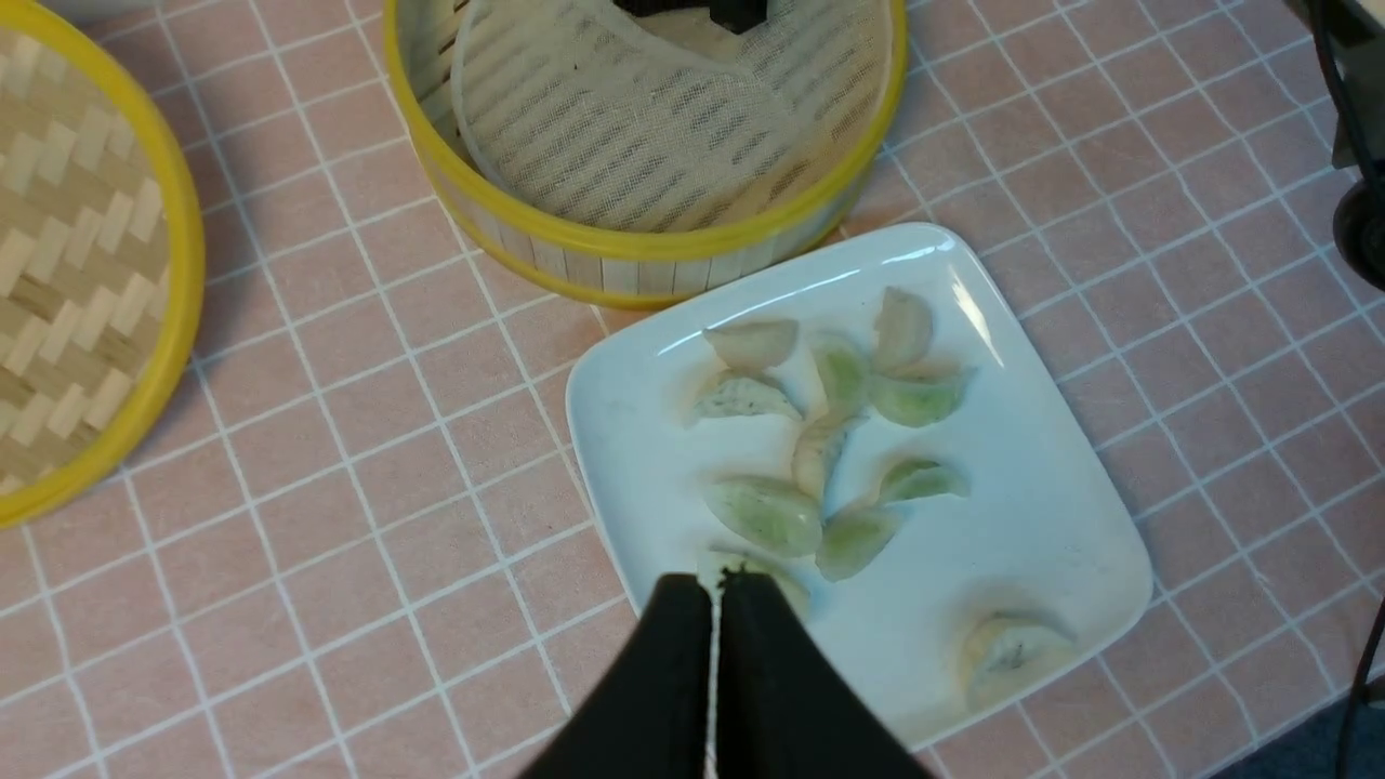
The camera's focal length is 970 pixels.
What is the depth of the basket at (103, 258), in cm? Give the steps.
Real span: about 19.5 cm
Opposite edges: (102, 51), (102, 476)
Span in the image = 476 - 51 = 425 px
Depth = focal length * real span / span in the image = 970 * 19.5 / 425 = 44.5 cm
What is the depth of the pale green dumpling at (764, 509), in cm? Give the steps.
Real span: about 5.7 cm
Opposite edges: (715, 482), (820, 540)
Span in the image = sqrt((820 - 715)^2 + (540 - 482)^2) = 120 px
Depth = focal length * real span / span in the image = 970 * 5.7 / 120 = 46.1 cm
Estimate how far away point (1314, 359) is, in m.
0.534
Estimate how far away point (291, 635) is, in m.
0.451
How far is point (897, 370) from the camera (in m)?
0.501
